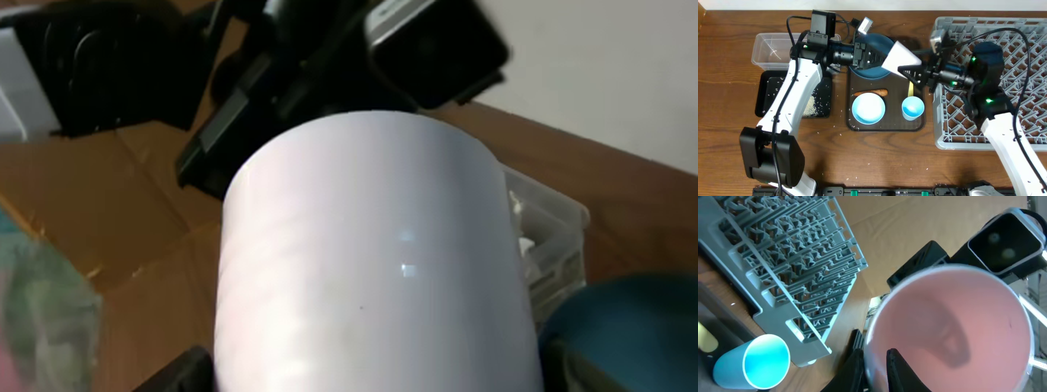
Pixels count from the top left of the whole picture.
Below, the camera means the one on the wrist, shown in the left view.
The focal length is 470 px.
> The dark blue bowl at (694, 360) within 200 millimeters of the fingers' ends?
nope
